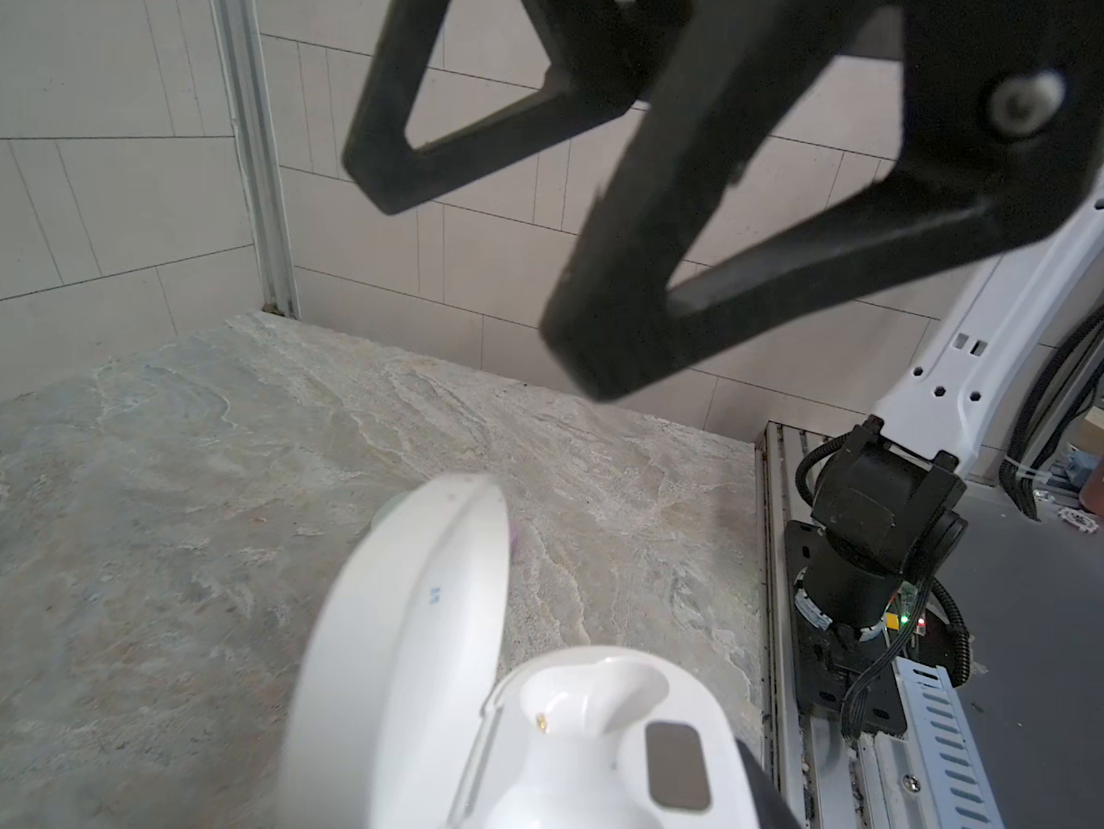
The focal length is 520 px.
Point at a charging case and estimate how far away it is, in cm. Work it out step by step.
Location: (505, 807)
Edge pixels: (295, 691), (708, 691)
Size in the image = 708 - 295 = 413 px
Real size ≈ 5.5 cm
Distance = focal length · real size / size in the image = 520 · 5.5 / 413 = 6.9 cm
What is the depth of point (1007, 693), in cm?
40.0
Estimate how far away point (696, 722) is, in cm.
7.6
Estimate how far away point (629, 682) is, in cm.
8.4
